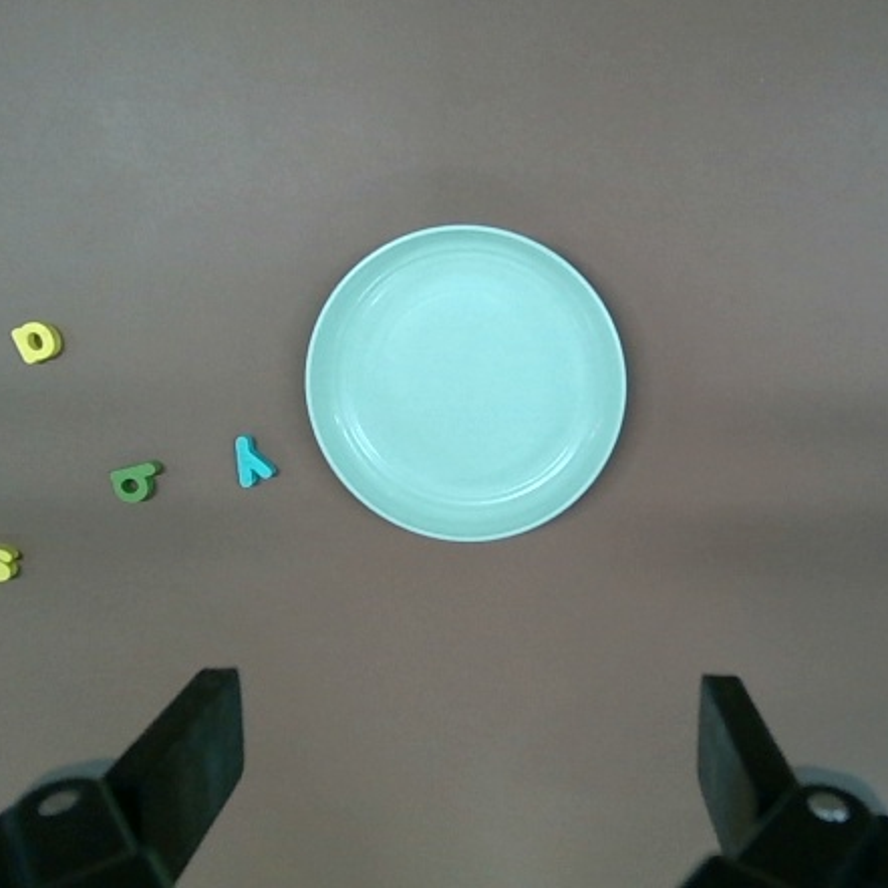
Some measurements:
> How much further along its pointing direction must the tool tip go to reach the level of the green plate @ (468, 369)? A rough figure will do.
34 cm
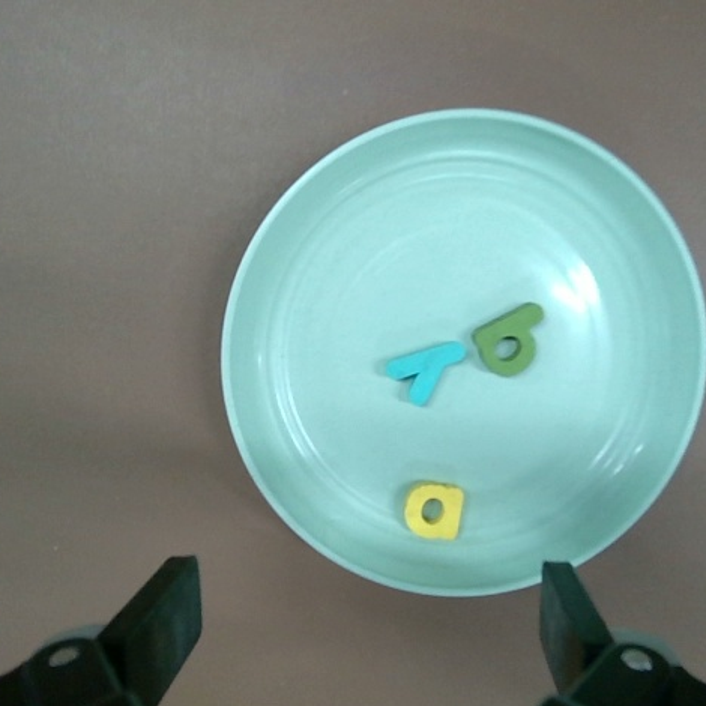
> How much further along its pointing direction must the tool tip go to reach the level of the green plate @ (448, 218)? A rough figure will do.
9 cm
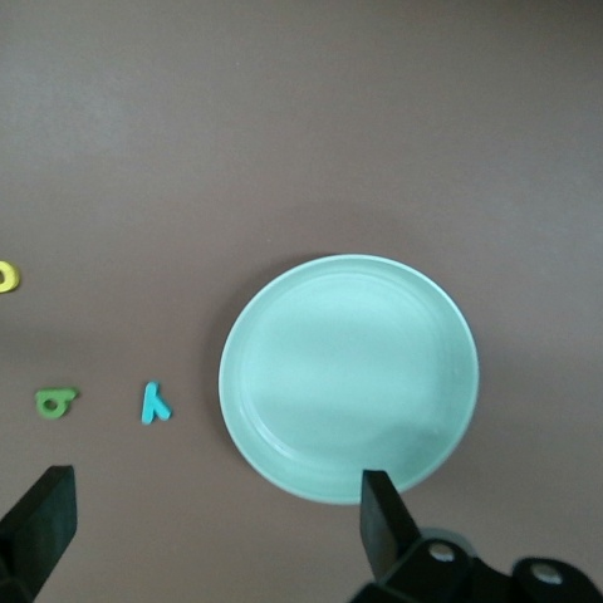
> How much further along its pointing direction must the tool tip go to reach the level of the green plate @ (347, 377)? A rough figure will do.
23 cm
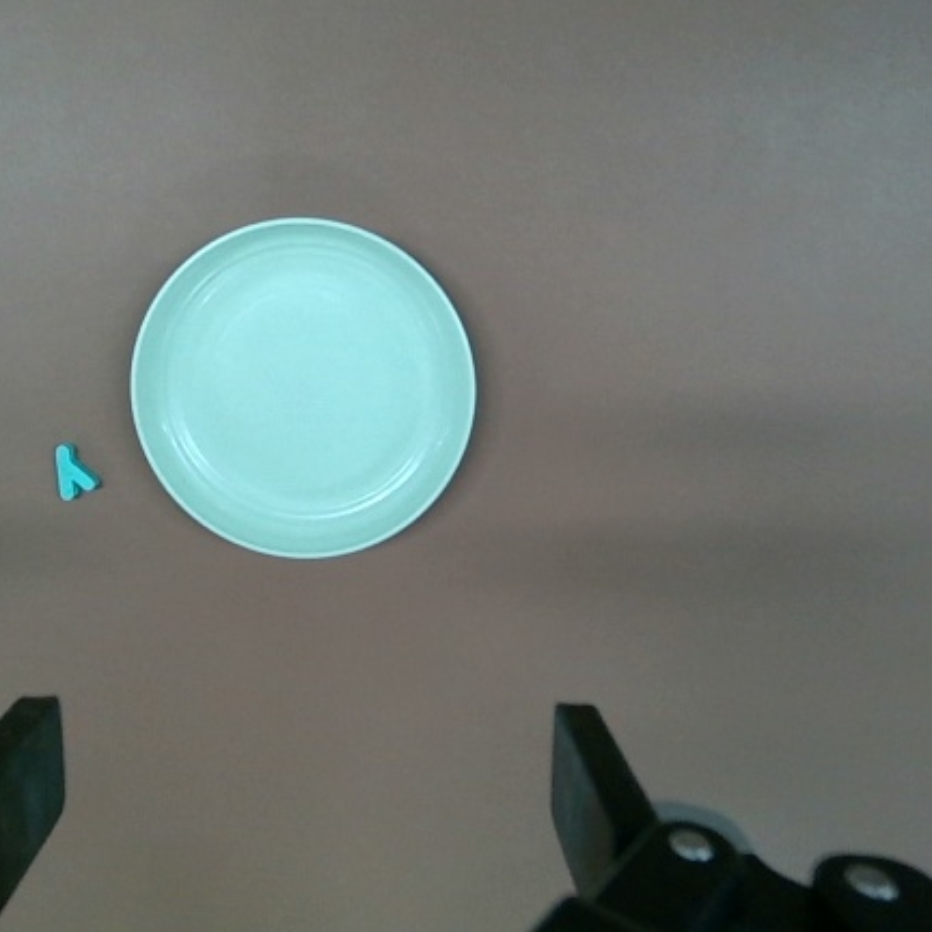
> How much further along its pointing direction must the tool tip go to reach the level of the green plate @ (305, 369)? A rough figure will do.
34 cm
